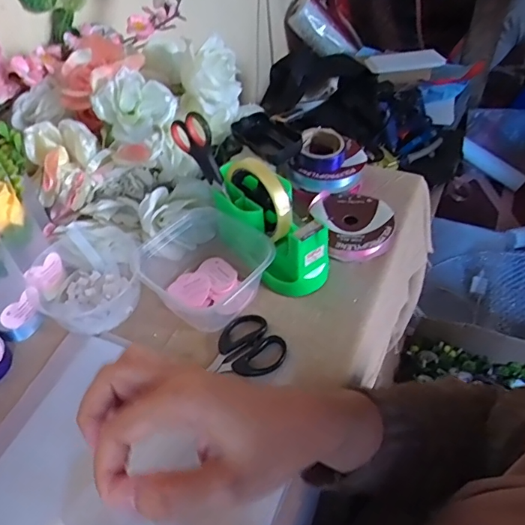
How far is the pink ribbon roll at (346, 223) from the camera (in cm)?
52.3
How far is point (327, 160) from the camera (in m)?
0.542
